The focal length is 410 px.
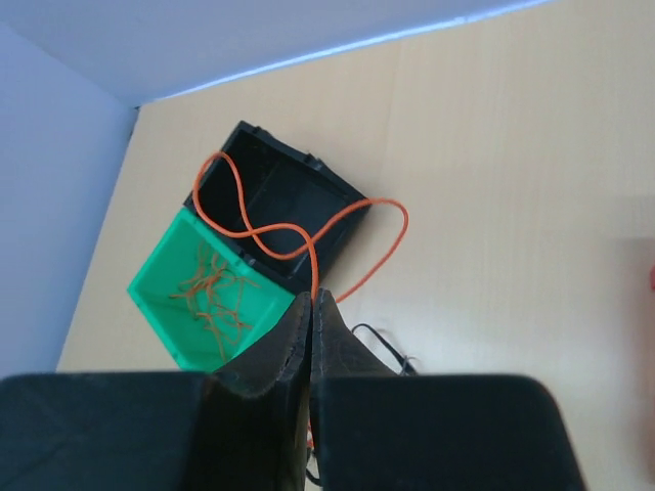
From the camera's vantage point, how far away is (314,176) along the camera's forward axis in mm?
451

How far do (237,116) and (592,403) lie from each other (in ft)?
1.758

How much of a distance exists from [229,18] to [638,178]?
477 millimetres

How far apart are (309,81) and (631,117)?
363 millimetres

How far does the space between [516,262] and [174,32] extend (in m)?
0.518

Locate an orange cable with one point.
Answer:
(314, 266)

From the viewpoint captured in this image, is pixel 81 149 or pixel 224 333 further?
pixel 81 149

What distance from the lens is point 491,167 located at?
37.9cm

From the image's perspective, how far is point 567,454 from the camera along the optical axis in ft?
0.099

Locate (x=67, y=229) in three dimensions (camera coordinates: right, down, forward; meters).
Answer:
(-0.448, -0.032, 0.684)

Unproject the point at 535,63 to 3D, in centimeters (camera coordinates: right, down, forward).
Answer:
(20.0, -17.9, 38.9)

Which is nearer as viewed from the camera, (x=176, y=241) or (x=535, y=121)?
(x=535, y=121)

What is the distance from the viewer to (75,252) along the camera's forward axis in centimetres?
69.5

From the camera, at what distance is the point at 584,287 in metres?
0.314

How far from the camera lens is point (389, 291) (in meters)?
0.393

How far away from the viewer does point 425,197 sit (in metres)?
0.404

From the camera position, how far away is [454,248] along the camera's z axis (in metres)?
0.374

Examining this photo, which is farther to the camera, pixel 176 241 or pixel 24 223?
pixel 24 223
